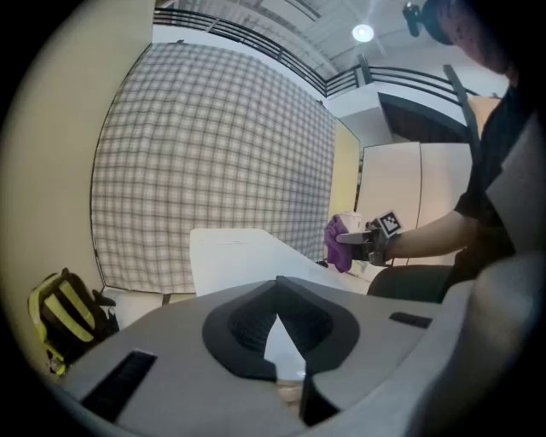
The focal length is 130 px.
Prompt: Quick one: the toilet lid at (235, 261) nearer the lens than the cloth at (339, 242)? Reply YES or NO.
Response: NO

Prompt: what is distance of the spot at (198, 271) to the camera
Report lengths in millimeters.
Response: 293

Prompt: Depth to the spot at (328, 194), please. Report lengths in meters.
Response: 1.341

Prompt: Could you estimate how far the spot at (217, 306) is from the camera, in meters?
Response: 0.063

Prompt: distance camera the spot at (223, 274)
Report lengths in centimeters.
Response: 31.3

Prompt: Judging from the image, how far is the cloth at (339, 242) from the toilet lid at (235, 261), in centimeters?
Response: 31.3

